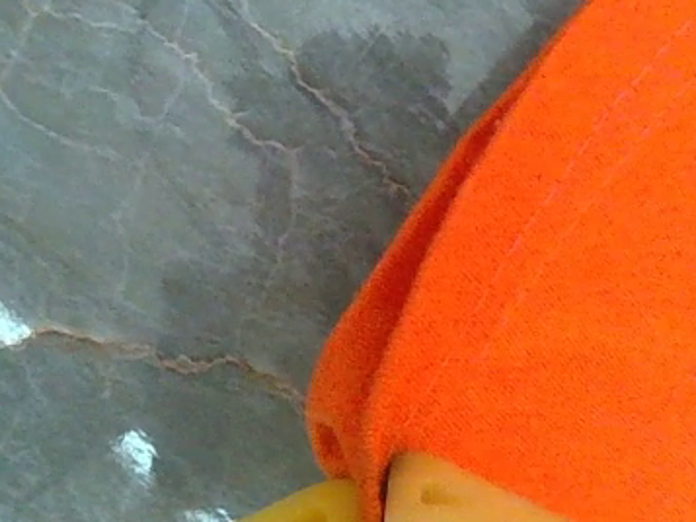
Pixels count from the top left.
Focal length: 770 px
What's the length of the vector from the spot at pixel x=484, y=14 to the spot at pixel x=388, y=215 (millimetres)?

about 31 mm

Camera distance of the spot at pixel x=484, y=14 (millimetres)?

about 105 mm

the depth at the spot at pixel x=663, y=421 (millimetres)?

about 104 mm

